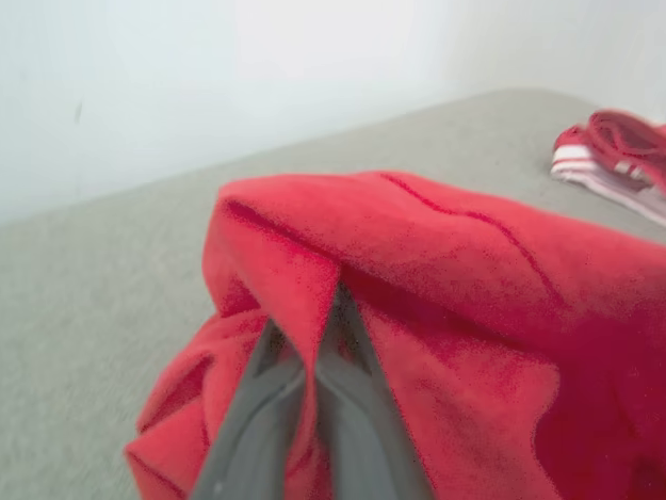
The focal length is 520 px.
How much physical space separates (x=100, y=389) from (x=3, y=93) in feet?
1.049

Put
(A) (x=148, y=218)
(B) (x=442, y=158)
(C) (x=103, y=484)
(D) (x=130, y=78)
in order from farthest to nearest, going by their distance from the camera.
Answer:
(D) (x=130, y=78) → (B) (x=442, y=158) → (A) (x=148, y=218) → (C) (x=103, y=484)

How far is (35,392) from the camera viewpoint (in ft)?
0.604

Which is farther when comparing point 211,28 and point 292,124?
point 292,124

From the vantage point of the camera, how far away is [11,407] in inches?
6.98

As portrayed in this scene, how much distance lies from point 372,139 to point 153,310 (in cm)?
25.3

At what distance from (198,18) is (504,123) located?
0.289 meters

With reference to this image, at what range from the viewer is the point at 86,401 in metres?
0.184

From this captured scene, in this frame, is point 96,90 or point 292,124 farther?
point 292,124

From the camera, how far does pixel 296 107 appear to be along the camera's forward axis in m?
0.577

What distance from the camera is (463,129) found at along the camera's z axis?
0.447 metres

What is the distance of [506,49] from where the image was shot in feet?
2.453

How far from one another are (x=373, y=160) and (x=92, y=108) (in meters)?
0.253

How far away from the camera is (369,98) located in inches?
25.06

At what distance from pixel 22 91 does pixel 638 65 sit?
1.054 metres

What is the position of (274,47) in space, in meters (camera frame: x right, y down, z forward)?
(-0.059, -0.203, 0.524)

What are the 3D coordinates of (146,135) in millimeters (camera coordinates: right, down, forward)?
(-177, -109, 485)

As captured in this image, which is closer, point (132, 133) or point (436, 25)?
point (132, 133)

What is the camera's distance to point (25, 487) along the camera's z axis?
0.507ft

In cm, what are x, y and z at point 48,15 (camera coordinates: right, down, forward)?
(-21.8, -18.0, 38.6)

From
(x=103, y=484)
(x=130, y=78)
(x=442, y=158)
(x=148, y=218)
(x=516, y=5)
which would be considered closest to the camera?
(x=103, y=484)

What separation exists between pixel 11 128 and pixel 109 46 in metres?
0.105

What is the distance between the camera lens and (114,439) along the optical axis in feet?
0.568
